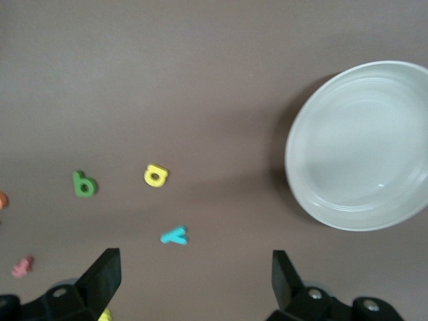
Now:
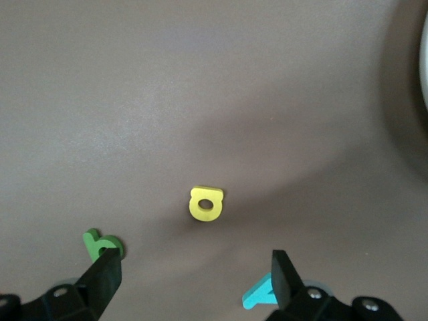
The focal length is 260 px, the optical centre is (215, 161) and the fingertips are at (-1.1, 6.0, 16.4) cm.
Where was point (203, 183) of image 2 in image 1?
[157, 163]
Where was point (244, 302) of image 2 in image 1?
[161, 238]
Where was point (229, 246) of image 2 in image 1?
[162, 204]
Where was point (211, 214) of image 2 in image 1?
[157, 183]
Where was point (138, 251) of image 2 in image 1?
[106, 192]
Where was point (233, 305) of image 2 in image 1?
[154, 239]
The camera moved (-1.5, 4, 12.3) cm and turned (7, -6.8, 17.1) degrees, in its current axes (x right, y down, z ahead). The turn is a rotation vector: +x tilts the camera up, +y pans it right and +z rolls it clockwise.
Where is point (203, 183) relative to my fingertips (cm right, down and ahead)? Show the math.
Match in image 1: (157, 163)
Lens distortion: small
With the camera's turn undone = (157, 163) rotated by (-7, 6.8, -17.1) degrees = (196, 207)
Parallax in y = 207 - 183 = 24 px
Pixels from centre = 207 - 161 = 46 px
Depth = (focal length × move down - pixels from centre × move ahead) / parallax = (260 × 4 - 46 × 12.3) / 24 = (1040 - 565.8) / 24 = 474.2 / 24 = 19.8 cm
Right of the camera = (x - centre x) × depth / focal length = (203 - 215) × 19.8 / 260 = -0.9 cm
Down from the camera = (y - centre y) × depth / focal length = (183 - 161) × 19.8 / 260 = 1.7 cm
Offset = (right, down, depth) - fingertips = (-0.9, 1.7, 19.8) - (-1.1, 6.0, 16.4) = (0.2, -4.3, 3.4) cm
Would the fingertips close on that exact spot? no
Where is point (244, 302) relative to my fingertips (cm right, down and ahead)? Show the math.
Match in image 1: (161, 238)
Lens distortion: small
With the camera's turn undone = (161, 238) rotated by (-7, 6.8, -17.1) degrees = (221, 281)
Parallax in x = 221 - 244 = -23 px
Pixels from centre = 221 - 215 = 6 px
Depth = (focal length × move right - pixels from centre × move ahead) / parallax = (260 × (-1.5) - 6 × 12.3) / (-23) = (-390 - 73.8) / (-23) = -463.8 / (-23) = 20.2 cm
Right of the camera ≈ 2.3 cm
Down from the camera ≈ 11.1 cm
Offset = (right, down, depth) - fingertips = (2.3, 11.1, 20.2) - (-1.1, 6.0, 16.4) = (3.4, 5.1, 3.8) cm
Would the fingertips close on that exact spot? no
